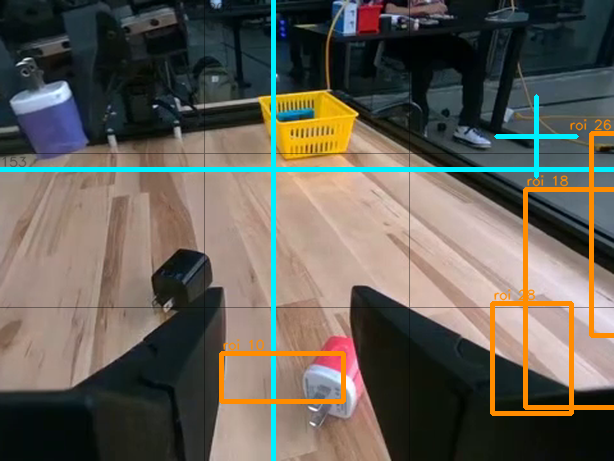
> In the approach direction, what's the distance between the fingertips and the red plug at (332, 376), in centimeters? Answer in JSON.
{"estimate_cm": 8.4}
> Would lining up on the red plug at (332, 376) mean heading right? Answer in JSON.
{"estimate": true}
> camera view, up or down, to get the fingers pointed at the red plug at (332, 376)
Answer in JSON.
{"estimate": "down"}
